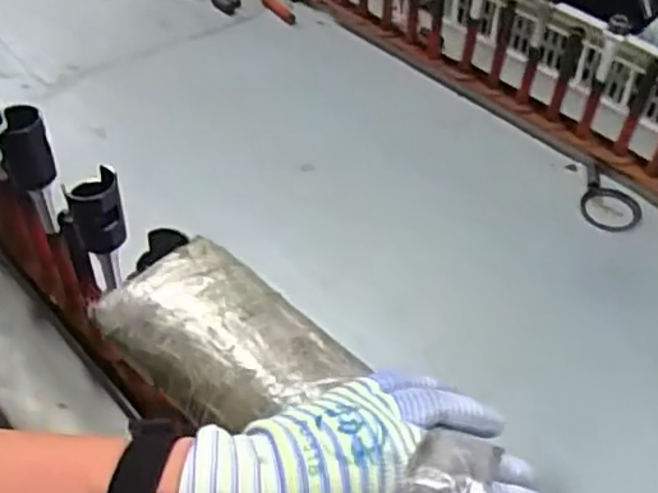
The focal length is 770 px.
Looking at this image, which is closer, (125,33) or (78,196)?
(78,196)

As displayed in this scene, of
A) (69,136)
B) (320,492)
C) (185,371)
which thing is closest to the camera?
(320,492)

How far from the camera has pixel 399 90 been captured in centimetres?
118.8

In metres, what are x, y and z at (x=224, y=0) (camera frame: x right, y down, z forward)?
(-0.181, -0.425, 1.335)

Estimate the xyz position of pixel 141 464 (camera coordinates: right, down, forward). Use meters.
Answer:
(-0.080, 0.093, 0.328)

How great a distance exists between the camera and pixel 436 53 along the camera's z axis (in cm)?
123.4

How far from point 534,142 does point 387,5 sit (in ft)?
1.62

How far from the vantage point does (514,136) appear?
109.0 centimetres

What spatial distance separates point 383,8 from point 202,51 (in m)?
0.38

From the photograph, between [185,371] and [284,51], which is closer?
[185,371]

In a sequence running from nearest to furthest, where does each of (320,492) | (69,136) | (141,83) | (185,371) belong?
(320,492) < (185,371) < (69,136) < (141,83)

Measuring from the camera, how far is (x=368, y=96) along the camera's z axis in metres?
1.18

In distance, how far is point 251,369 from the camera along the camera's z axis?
416 millimetres

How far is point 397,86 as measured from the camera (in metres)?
1.19

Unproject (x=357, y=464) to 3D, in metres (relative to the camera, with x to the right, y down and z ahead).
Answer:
(0.011, 0.089, 0.314)

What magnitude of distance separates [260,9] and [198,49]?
162 millimetres

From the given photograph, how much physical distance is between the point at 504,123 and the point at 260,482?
88.3 centimetres

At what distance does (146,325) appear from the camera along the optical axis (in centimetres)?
44.3

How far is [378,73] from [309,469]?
39.11 inches

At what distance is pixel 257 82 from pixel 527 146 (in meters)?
0.43

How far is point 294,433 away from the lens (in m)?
0.33

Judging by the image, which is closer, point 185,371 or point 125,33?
point 185,371

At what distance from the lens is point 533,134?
3.565 feet
